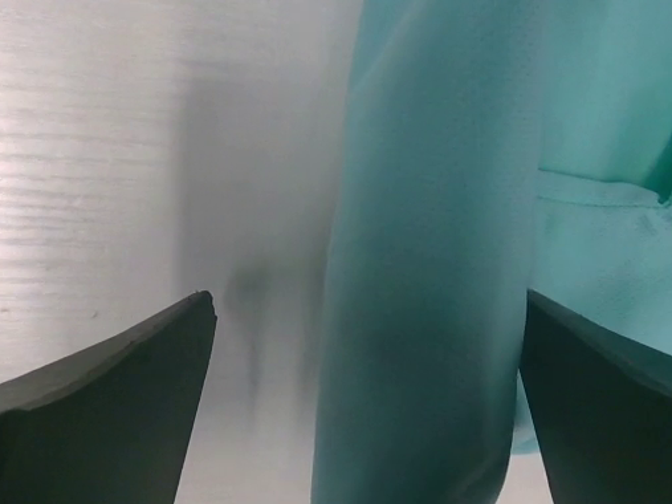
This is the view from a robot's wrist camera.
How much farther off is the spot at pixel (192,40) than the spot at pixel (628,492) in inches? Number only.
Answer: 2.4
Work out how far the spot at pixel (263,358) is from the camera's viewpoint. Answer in inches. Number only.
Answer: 6.6
What's the depth of the spot at pixel (623,446) in this frame in inches? Number only.
Answer: 3.2
Length of the straight line joining the spot at pixel (25,234) and the spot at pixel (628,492) in inches? Number only.
Answer: 6.1
Report the depth value at the spot at pixel (84,222). Answer in inches. Number only.
Answer: 5.9
What depth would a depth sensor at the camera report for the spot at pixel (8,32) in inches? Number only.
Answer: 5.3
In this picture, how far from the camera is the spot at pixel (25,234) in inches? Number only.
Answer: 5.8
